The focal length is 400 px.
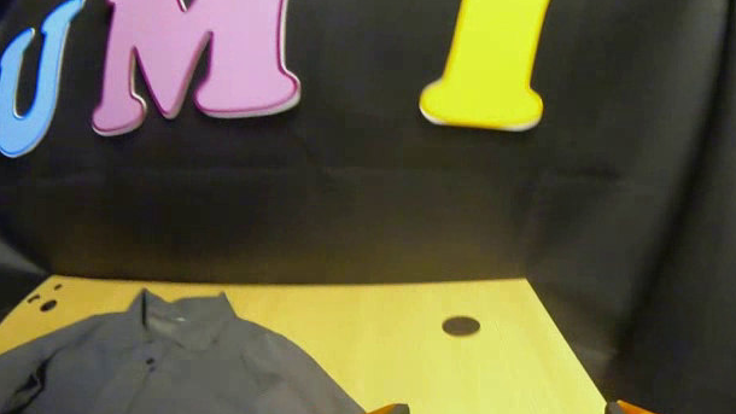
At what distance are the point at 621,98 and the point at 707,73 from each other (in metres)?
0.164

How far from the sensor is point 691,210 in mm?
413

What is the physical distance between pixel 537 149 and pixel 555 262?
222mm

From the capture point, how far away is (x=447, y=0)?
39.8 centimetres

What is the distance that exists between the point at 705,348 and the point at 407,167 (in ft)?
1.683

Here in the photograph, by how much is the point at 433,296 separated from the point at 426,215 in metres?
0.141

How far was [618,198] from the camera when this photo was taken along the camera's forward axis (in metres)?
0.488

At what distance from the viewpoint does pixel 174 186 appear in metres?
0.541

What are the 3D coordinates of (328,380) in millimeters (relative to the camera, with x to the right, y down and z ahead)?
(-55, 209, 386)

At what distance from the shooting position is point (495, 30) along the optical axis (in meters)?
0.406

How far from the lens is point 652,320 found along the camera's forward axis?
453mm

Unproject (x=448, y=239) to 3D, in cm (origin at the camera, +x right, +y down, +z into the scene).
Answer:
(12.0, 5.5, 56.8)

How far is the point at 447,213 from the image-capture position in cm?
54.4

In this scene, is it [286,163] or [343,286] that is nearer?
[286,163]

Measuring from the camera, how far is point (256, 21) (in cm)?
42.2

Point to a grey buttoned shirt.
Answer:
(174, 390)

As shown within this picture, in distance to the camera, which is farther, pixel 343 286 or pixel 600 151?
pixel 343 286

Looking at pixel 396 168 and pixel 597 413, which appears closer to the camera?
pixel 597 413
